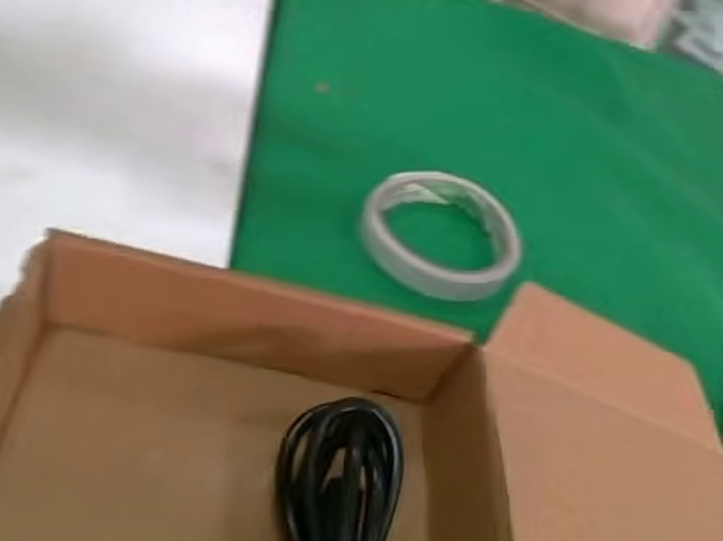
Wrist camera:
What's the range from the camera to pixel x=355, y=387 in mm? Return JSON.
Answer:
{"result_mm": 324}
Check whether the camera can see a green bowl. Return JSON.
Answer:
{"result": false}
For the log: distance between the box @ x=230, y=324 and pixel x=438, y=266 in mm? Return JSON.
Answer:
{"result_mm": 151}
